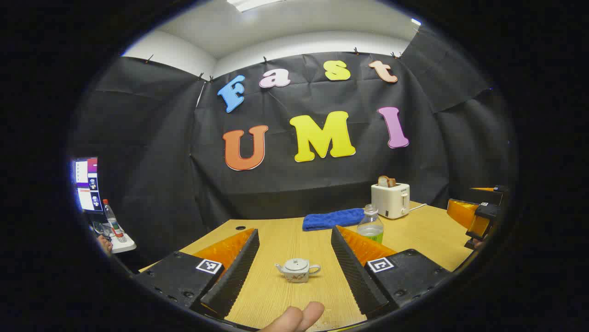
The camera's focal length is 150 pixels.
Question: Depth estimate for the surface at 355,109, please.
Answer: Around 73 cm.

Question: Depth estimate for the surface at 333,163, please.
Answer: Around 74 cm.

Question: Depth estimate for the surface at 298,135, please.
Answer: Around 78 cm.

Question: Depth estimate for the surface at 350,151, please.
Answer: Around 73 cm.

Question: Depth estimate for the surface at 404,122, please.
Answer: Around 67 cm.

Question: Depth estimate for the surface at 208,155, please.
Answer: Around 82 cm.

